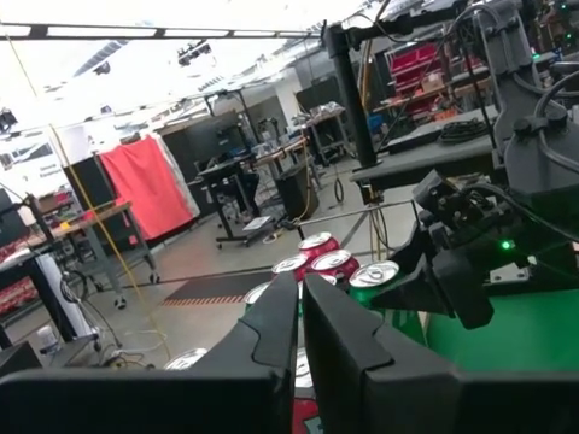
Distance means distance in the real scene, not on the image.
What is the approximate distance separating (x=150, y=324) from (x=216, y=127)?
2211mm

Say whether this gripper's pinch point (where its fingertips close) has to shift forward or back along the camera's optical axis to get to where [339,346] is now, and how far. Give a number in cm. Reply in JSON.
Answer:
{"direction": "back", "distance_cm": 4.0}

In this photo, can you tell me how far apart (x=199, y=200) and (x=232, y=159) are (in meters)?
1.81

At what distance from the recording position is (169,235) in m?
5.68

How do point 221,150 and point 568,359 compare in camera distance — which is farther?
point 221,150

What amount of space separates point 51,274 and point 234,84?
350.5 cm

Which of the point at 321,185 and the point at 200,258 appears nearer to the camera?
the point at 200,258

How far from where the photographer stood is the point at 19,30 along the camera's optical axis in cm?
248.9

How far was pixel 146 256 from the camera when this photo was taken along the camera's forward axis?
4394 mm

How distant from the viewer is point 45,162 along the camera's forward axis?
4888 millimetres

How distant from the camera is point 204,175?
428.2cm

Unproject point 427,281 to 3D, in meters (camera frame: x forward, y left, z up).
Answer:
(0.368, -0.127, -0.060)

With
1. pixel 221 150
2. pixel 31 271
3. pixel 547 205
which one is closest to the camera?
pixel 547 205

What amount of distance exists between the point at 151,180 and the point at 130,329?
266.1cm

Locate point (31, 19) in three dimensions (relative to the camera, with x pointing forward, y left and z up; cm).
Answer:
(245.6, 169.9, 130.3)

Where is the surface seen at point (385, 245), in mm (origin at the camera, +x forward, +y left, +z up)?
(1371, -328, -98)

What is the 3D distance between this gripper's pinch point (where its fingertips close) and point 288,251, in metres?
3.74

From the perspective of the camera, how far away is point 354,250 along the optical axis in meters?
3.35

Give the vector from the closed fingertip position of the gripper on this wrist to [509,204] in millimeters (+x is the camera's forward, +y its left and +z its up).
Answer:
(252, -194, 31)

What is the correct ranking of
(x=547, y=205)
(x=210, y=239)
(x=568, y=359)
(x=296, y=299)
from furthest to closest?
(x=210, y=239) > (x=568, y=359) > (x=547, y=205) > (x=296, y=299)

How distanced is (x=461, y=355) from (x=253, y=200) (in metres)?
4.34

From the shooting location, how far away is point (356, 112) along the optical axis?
1113mm

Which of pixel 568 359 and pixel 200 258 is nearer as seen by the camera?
pixel 568 359

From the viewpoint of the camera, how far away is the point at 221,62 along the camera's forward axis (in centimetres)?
533.3

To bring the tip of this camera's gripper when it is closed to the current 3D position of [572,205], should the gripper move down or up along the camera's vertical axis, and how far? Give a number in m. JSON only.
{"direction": "up", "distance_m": 0.029}

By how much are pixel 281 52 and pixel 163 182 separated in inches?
97.34

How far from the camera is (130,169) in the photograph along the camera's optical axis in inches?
204.84
